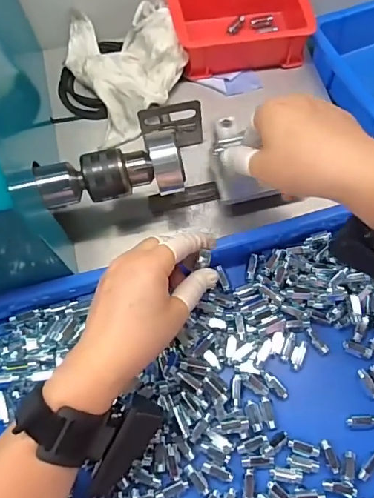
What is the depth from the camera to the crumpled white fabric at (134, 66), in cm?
47.4
